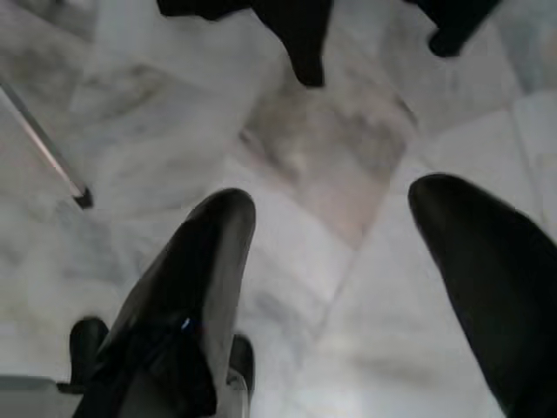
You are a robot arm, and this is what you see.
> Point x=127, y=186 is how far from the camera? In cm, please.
69.2 cm
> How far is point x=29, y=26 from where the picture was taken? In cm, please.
81.2 cm
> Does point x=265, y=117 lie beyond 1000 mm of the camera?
no
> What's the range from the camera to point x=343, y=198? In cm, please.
69.7 cm
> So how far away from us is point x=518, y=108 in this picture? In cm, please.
80.2 cm
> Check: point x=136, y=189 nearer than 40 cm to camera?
no
